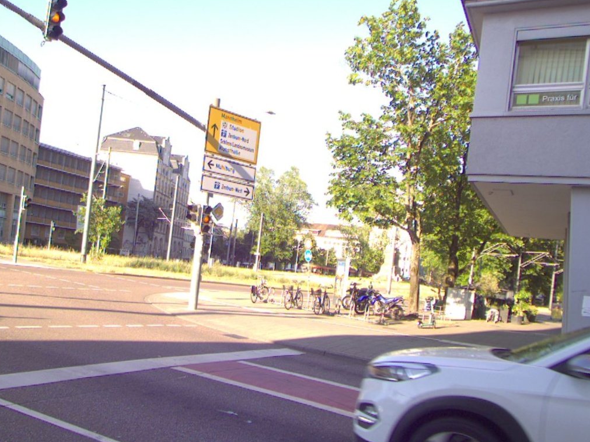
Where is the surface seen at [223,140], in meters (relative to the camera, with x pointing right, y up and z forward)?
(-2.21, 2.31, 17.43)

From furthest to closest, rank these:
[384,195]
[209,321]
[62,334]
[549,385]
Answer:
[384,195] > [209,321] > [62,334] > [549,385]

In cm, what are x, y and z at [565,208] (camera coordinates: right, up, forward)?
(728, 28, 1688)

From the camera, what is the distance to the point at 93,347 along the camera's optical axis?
837 cm

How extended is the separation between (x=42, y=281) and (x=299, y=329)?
380 inches

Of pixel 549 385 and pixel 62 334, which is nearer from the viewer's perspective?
pixel 549 385

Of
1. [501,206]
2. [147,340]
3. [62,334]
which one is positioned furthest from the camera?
[501,206]

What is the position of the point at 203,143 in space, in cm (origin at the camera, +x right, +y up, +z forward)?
(-264, 214, 1652)

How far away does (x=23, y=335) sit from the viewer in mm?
8341

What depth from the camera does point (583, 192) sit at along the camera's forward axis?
13.6 metres

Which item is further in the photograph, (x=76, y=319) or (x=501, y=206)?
(x=501, y=206)

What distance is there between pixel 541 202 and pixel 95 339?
12184 millimetres

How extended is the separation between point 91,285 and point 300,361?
41.4ft

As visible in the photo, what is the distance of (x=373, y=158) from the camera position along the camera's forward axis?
86.8 ft

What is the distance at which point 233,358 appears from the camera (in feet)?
31.8

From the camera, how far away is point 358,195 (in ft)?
88.8

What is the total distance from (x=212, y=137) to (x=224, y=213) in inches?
91.4

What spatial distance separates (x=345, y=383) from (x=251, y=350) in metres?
2.76

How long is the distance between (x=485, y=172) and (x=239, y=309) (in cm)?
958

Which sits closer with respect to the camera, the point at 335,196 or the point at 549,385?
the point at 549,385

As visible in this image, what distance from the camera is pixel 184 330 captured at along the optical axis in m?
12.5

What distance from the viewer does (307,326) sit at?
1717cm

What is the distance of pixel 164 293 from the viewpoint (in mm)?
22732
